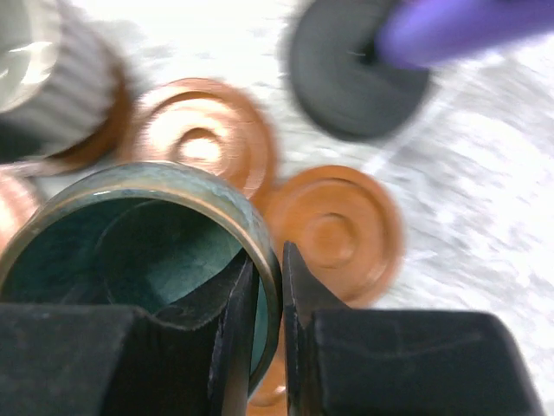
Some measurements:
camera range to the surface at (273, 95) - 24.9 centimeters
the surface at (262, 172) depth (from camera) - 23.9 centimeters
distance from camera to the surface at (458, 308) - 27.1 centimeters
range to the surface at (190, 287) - 16.2 centimeters
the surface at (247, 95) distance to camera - 23.8 centimeters
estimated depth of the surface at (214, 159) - 23.9 centimeters
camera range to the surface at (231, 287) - 9.3 centimeters
